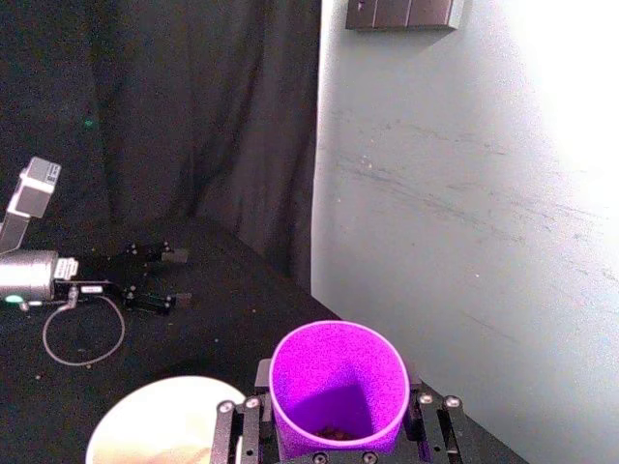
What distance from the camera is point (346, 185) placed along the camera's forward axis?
3.247ft

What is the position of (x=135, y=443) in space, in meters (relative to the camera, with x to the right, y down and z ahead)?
(-0.156, 0.191, 0.341)

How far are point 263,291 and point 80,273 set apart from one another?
0.306 meters

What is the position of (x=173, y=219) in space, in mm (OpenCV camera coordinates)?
(-334, -31, 940)

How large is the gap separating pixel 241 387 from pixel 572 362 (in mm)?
556

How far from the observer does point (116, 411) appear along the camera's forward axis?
32.7cm

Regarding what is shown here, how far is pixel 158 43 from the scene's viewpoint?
30.61 inches

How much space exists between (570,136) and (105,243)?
2.856ft

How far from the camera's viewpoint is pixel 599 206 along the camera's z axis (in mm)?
573

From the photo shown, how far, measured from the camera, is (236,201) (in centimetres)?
104.0

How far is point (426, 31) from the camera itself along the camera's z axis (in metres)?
0.753

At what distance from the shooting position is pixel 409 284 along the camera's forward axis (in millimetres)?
883

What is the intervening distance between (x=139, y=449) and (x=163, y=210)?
671 millimetres

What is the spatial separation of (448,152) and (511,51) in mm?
198

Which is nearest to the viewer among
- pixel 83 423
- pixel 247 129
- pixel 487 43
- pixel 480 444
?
pixel 83 423

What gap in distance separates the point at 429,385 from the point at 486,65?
0.696 meters

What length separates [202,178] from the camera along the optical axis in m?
0.962

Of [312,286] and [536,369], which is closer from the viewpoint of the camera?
[536,369]

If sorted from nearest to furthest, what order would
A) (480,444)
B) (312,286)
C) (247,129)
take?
(480,444) → (247,129) → (312,286)

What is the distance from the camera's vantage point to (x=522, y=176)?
0.652m

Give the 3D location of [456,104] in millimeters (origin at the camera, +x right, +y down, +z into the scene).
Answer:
(283, -245, 725)

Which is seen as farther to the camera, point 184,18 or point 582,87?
point 184,18
